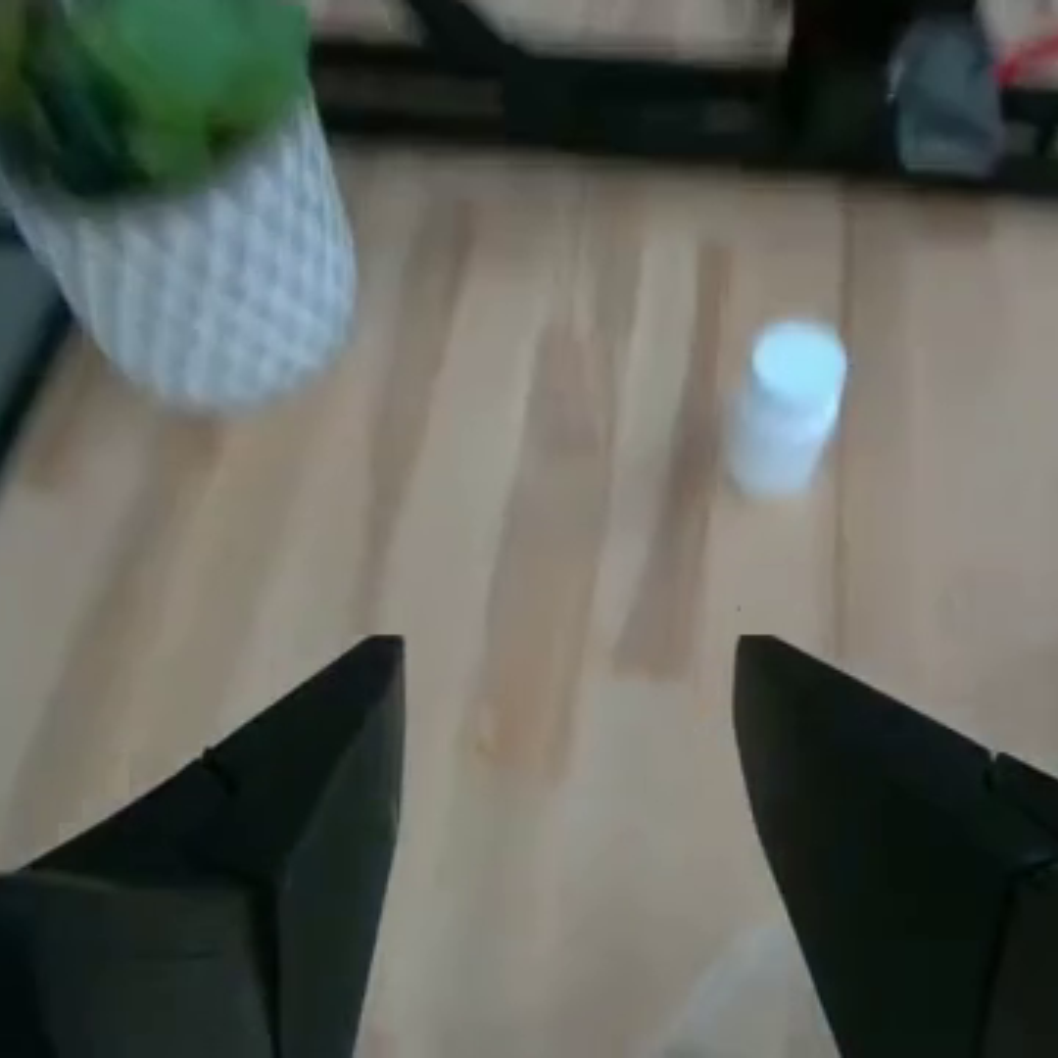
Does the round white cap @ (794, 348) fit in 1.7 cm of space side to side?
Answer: no
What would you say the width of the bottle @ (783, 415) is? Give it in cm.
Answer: around 3.9 cm
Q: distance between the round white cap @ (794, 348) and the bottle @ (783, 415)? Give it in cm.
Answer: around 2.6 cm
